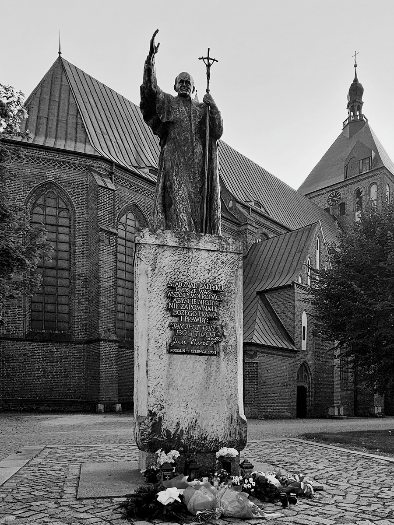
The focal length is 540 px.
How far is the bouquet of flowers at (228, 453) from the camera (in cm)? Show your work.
Opposite edges: (215, 453), (238, 452)
Actual size ≈ 26.5 cm
Size in the image = sqrt((238 - 215)^2 + (453 - 452)^2) = 23 px
Depth = focal length * actual size / size in the image = 540 * 26.5 / 23 = 622.2 cm
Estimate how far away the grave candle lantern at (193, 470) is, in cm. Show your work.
Opposite edges: (192, 460), (192, 480)
Actual size ≈ 22.8 cm
Size in the image = 480 - 460 = 20 px
Depth = focal length * actual size / size in the image = 540 * 22.8 / 20 = 615.6 cm
